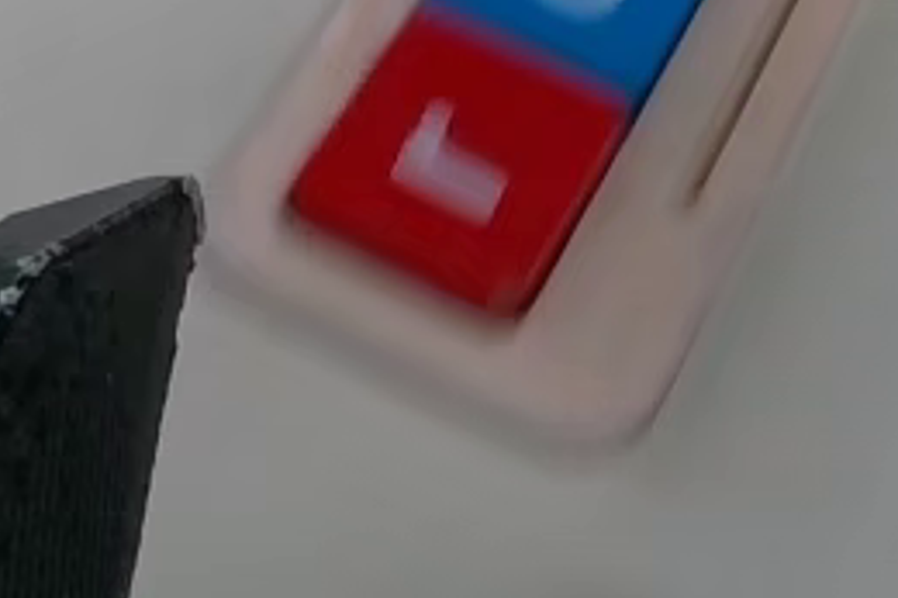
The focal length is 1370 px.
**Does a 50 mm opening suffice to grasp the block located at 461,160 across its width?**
yes

